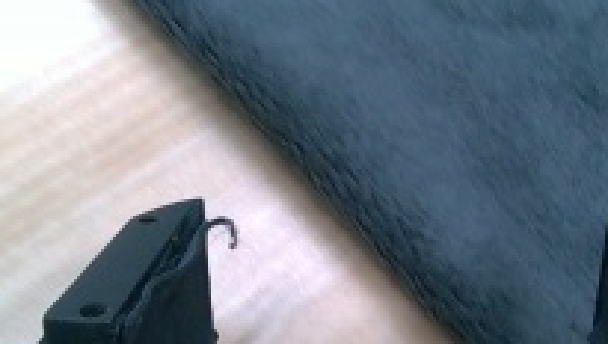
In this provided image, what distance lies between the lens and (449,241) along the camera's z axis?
0.11 metres

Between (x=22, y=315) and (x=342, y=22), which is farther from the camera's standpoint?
(x=342, y=22)

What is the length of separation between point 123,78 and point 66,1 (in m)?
0.03

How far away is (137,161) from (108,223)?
1.5 cm

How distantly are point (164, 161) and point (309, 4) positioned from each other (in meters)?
0.05

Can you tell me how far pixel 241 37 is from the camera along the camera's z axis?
144 mm

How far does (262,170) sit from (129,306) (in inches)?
2.70

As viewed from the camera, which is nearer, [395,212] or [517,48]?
[395,212]

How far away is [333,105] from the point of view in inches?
5.05

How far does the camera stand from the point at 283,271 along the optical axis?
12.5cm

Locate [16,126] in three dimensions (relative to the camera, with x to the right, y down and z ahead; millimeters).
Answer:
(-60, -9, 140)

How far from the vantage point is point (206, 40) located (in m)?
0.15

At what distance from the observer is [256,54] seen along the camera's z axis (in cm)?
14.1

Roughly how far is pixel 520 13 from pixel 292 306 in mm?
88

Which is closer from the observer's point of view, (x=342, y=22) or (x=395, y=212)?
(x=395, y=212)

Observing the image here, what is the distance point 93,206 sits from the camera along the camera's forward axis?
0.13m

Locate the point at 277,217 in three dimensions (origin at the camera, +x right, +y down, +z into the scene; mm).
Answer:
(-5, 9, 131)

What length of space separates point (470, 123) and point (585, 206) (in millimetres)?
27

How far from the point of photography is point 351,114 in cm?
12.7

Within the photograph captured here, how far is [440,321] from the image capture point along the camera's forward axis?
120 millimetres

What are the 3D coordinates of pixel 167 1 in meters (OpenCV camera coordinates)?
(-0.031, -0.039, 0.153)
